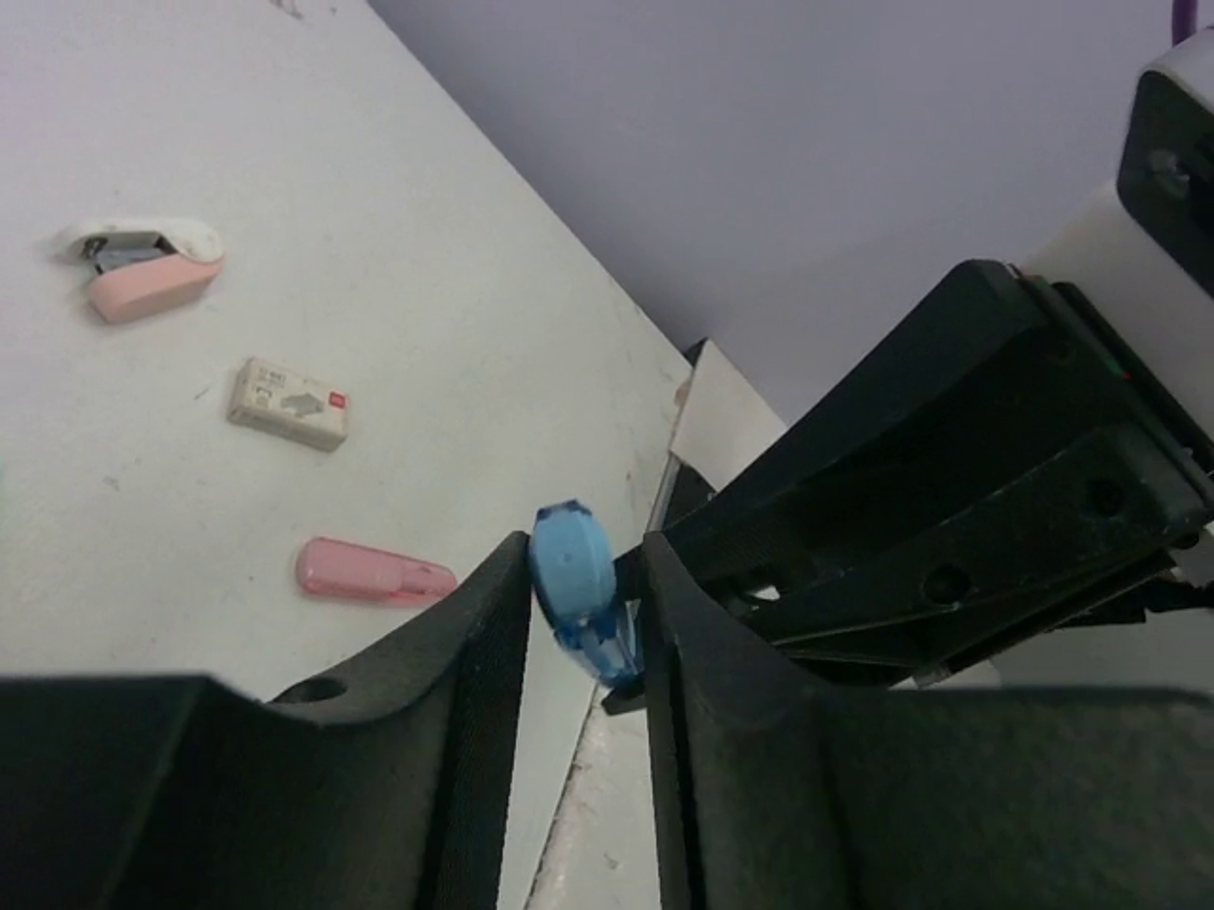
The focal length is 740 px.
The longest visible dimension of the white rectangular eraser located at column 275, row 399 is 5.4 cm.
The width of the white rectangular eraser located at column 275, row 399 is 3.3 cm.
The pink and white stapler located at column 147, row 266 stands 2.7 cm high.
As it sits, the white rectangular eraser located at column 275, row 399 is 1.7 cm tall.
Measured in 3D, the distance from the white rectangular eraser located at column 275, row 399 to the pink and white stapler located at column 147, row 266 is 8.0 cm.
